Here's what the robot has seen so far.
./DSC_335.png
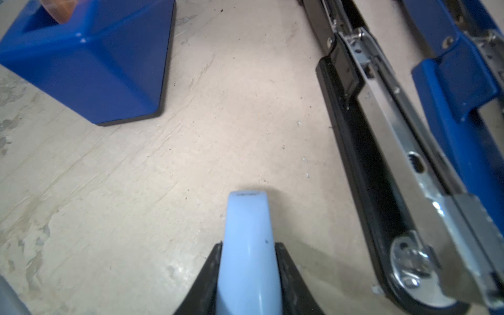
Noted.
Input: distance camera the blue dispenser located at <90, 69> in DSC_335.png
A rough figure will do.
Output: 103 millimetres
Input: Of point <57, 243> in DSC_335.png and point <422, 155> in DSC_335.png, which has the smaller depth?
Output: Point <422, 155> in DSC_335.png
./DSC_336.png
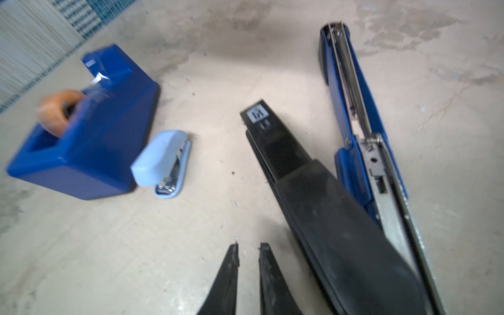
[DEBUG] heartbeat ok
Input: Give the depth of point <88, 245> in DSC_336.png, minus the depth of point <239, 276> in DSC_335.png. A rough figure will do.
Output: 99 millimetres
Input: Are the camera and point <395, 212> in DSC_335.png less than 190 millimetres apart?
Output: Yep
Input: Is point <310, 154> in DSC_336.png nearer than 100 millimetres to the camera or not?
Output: Nope
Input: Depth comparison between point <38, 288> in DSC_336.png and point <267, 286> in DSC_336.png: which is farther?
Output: Point <38, 288> in DSC_336.png
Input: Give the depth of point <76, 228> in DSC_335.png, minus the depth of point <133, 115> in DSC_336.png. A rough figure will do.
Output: -72 millimetres
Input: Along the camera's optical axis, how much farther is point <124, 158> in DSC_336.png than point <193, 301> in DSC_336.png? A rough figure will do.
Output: 49 millimetres
